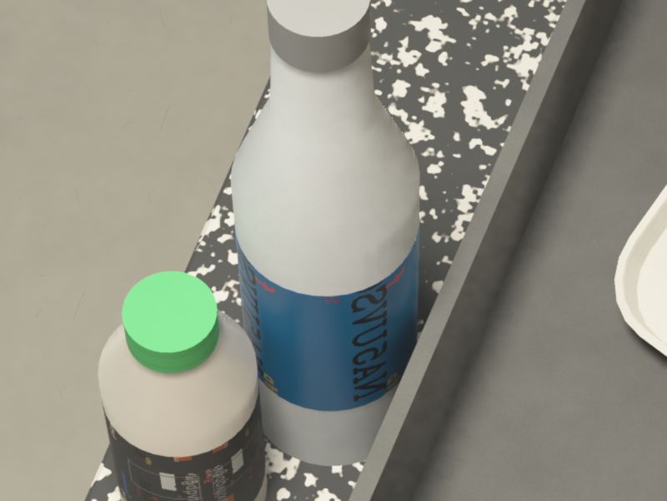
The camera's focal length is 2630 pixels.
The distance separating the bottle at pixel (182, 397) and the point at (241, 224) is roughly 0.059 metres.
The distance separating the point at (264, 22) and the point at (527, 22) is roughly 1.154 metres.
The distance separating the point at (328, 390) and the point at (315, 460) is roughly 0.052 metres.
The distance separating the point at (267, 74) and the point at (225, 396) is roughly 1.319 metres.
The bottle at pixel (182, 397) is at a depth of 0.838 metres.
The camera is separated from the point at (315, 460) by 0.930 metres.
